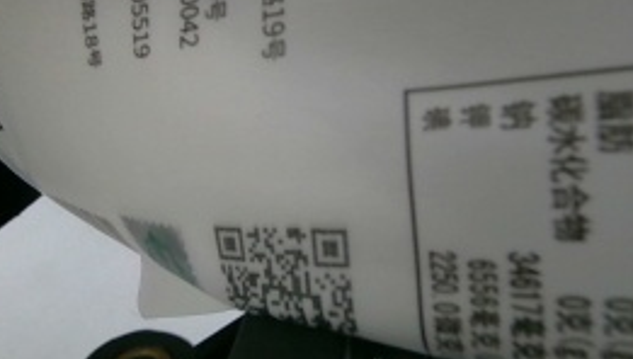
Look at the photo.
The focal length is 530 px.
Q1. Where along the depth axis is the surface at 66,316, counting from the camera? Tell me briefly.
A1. 26.8cm.

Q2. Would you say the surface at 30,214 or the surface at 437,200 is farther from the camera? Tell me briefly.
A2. The surface at 30,214.

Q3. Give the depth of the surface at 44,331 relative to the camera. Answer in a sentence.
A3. It's roughly 26.6cm from the lens.

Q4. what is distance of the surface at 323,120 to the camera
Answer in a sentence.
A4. I'd estimate 5.8cm.

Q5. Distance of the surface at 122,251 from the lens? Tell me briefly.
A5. Around 29.2cm.

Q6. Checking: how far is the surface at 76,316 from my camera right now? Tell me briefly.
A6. Somewhere near 26.6cm.

